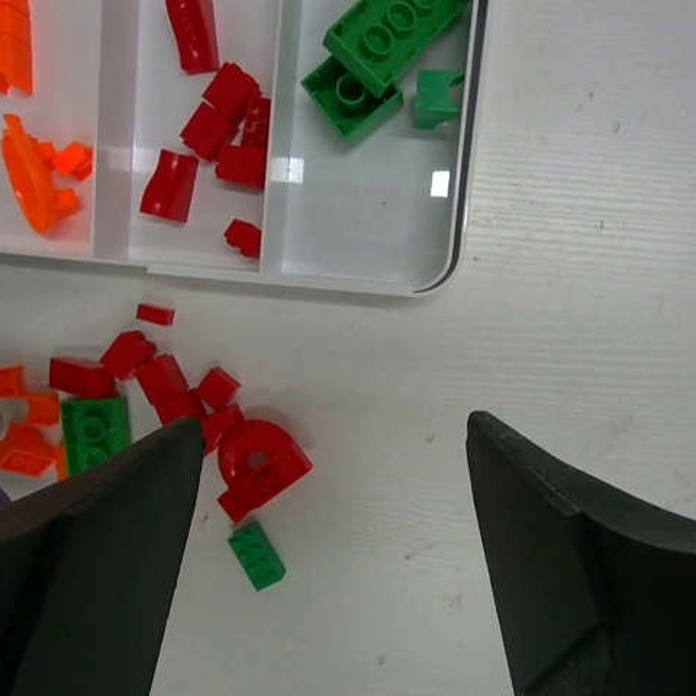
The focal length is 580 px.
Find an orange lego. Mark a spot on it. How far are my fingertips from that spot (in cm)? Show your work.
Where the fingertips would meet: at (333, 426), depth ≈ 14.9 cm
Orange lego: at (23, 453), depth ≈ 29.9 cm
Ahead = object depth - fingertip depth = 29.9 - 14.9 = 15.0 cm
Right of the fingertips ≈ -16.9 cm
Down from the fingertips ≈ 3.4 cm
Total distance = √(ahead² + right² + down²) = √(15.0² + (-16.9)² + 3.4²) = 22.9 cm
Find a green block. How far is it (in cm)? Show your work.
Pixel: (250, 543)
Edges: (241, 528), (273, 583)
Span in pixels = √((273 - 241)² + (583 - 528)²) = 64 px
Physical span ≈ 3.3 cm
Distance from the camera = focal length × physical span / span in pixels = 580 × 3.3 / 64 = 29.9 cm
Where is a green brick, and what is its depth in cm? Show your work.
Pixel: (355, 112)
Edges: (326, 61), (381, 125)
Span in pixels = √((381 - 326)² + (125 - 61)²) = 84 px
Physical span ≈ 3.5 cm
Distance from the camera = focal length × physical span / span in pixels = 580 × 3.5 / 84 = 24.2 cm
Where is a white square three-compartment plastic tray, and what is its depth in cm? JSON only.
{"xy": [369, 216], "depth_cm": 27.3}
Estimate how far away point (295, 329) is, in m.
0.288
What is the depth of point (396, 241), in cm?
27.3
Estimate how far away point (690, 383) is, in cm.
27.0
